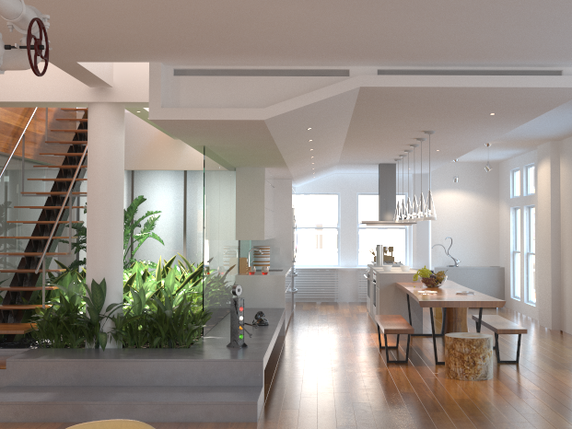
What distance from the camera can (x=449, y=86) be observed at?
243 inches

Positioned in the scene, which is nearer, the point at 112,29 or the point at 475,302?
the point at 112,29

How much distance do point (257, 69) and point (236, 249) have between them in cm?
516

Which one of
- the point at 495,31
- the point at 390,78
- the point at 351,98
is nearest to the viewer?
the point at 495,31

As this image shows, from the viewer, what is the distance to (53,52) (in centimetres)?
598

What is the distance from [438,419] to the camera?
6142 mm

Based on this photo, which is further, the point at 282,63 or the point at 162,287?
the point at 162,287

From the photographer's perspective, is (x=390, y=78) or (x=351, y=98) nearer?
(x=390, y=78)

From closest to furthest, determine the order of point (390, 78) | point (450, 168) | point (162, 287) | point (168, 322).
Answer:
1. point (390, 78)
2. point (168, 322)
3. point (162, 287)
4. point (450, 168)

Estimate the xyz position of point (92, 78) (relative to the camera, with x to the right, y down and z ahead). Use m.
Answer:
(-1.64, -1.15, 7.00)

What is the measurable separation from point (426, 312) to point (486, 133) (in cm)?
546

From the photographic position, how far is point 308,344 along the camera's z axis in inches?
400

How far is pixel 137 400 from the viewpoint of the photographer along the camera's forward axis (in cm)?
617

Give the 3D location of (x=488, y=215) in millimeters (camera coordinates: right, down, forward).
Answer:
(3877, 27, 15459)

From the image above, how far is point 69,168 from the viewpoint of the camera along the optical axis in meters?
9.79

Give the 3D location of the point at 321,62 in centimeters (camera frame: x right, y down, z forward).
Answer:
(27, -116, 620)

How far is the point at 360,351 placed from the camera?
9.60 metres

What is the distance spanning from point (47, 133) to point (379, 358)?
493 cm

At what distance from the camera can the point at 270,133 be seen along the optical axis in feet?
23.2

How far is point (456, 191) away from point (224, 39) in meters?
10.7

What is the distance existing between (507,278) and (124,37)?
10.9 meters

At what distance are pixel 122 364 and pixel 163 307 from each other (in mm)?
830

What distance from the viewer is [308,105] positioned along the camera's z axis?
20.5ft
